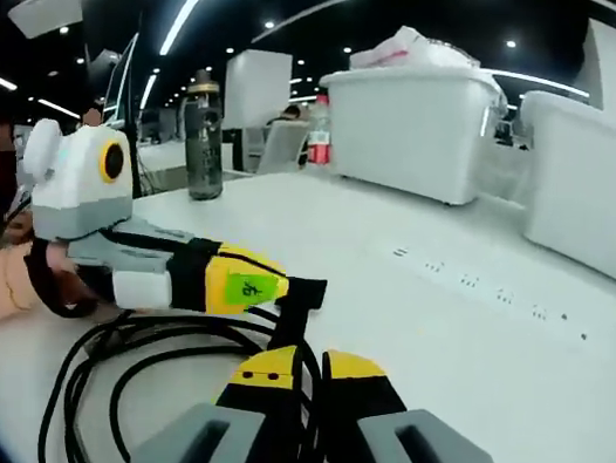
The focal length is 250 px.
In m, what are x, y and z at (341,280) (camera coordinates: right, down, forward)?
(0.028, 0.042, 0.206)

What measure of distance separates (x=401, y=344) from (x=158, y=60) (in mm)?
5567

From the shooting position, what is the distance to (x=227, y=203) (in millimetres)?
400

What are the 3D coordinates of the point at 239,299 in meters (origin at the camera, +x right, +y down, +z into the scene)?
(-0.035, 0.035, 0.121)

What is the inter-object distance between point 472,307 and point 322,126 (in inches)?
21.99

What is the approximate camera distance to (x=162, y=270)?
105mm

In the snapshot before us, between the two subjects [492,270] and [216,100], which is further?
[216,100]

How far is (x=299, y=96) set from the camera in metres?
4.992

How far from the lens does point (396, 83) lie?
15.78 inches

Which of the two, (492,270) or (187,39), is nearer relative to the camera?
(492,270)

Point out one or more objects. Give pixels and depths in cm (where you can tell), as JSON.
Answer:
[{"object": "white desktop", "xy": [422, 301], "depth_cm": 17.6}, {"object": "thin black cable", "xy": [113, 399]}]

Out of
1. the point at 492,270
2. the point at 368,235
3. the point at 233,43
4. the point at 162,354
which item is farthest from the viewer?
the point at 233,43

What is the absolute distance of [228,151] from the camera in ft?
6.036

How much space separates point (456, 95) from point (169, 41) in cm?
466.0

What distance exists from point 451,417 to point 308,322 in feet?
0.358

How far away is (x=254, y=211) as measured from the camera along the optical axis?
36.6 cm

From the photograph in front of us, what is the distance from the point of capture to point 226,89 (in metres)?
4.183

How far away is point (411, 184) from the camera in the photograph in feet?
1.545
